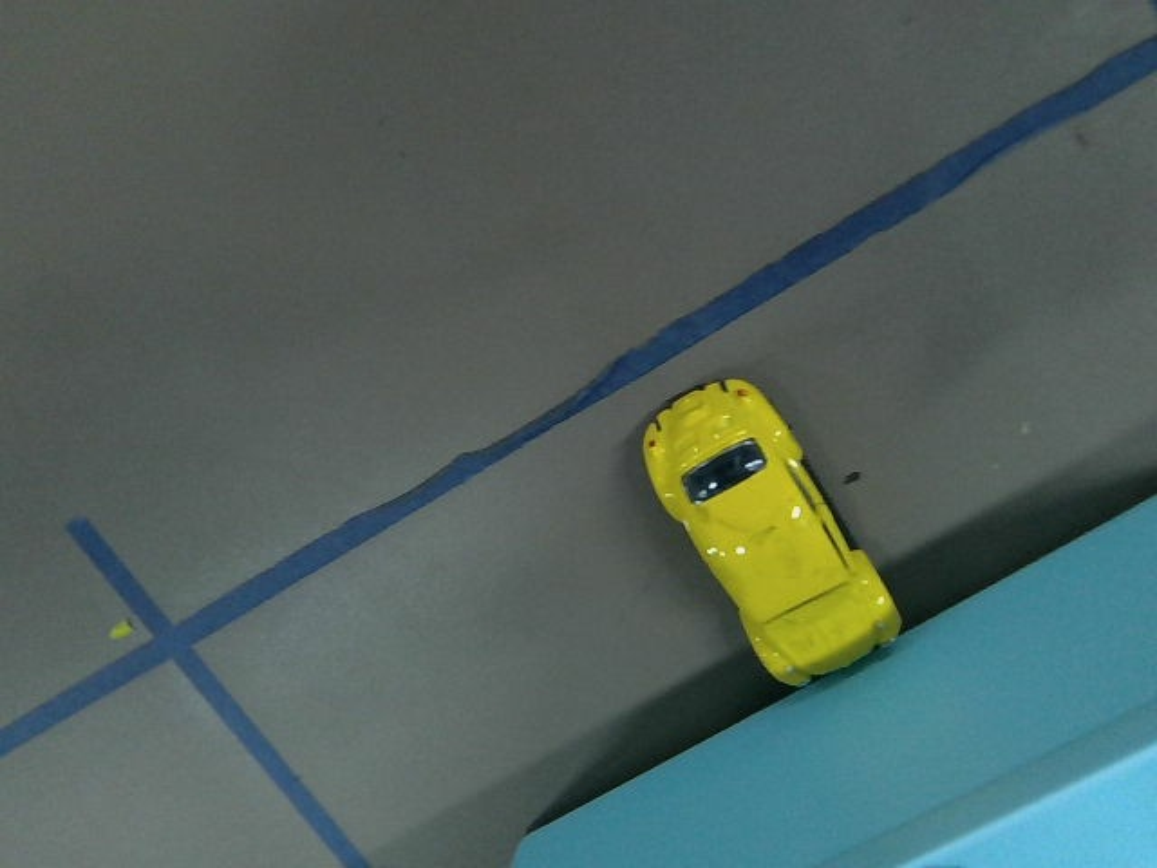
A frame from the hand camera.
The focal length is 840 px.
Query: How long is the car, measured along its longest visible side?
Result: About 9.7 centimeters.
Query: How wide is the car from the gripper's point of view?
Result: About 4.0 centimeters.
